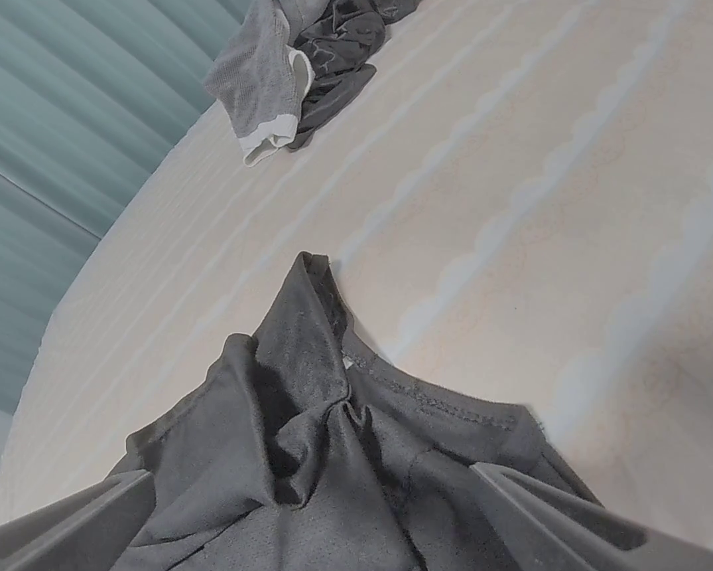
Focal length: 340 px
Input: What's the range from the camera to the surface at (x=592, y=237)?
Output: About 13.6 cm.
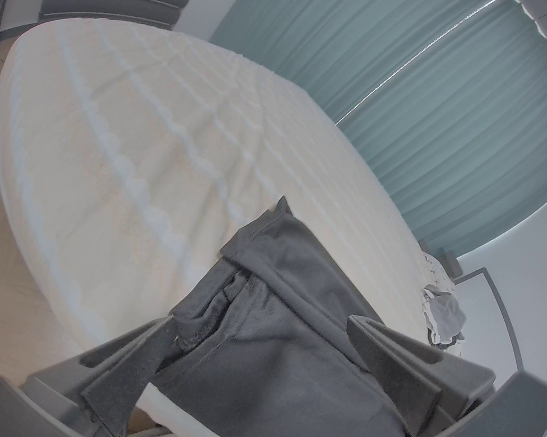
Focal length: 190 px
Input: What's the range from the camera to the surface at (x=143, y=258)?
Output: About 10.2 cm.
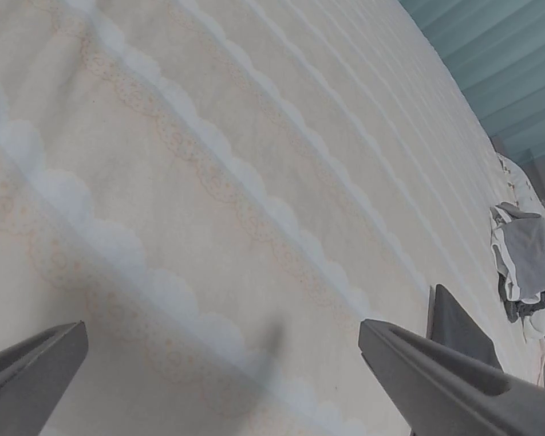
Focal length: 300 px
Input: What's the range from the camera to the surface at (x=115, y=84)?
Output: About 12.0 cm.
